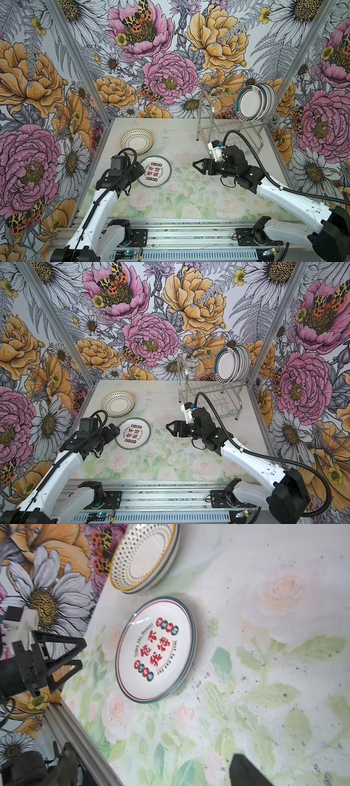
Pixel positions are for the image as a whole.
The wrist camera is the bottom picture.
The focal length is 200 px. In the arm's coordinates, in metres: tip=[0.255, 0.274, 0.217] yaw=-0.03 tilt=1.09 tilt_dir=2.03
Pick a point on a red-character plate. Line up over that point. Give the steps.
Red-character plate: pixel (156, 649)
Where the gripper would land: (270, 755)
Offset right in the picture ≈ -0.162 m
Offset up in the picture ≈ 0.175 m
Picture right, in the arm's axes = (cos(yaw), sin(yaw)) = (cos(-0.03), sin(-0.03)) = (1.000, -0.030)
Picture up, in the arm's axes = (-sin(yaw), cos(yaw)) = (0.030, 1.000)
Move = offset right × picture right + offset up × picture up = -0.162 × (1.000, -0.030) + 0.175 × (0.030, 1.000) = (-0.157, 0.180) m
Target = tip + move = (0.255, 0.274) + (-0.157, 0.180) = (0.098, 0.454) m
Distance to move = √((-0.157)² + 0.180²) = 0.239 m
Lined up to begin with (within 0.02 m)? 0.239 ≥ 0.02, so no
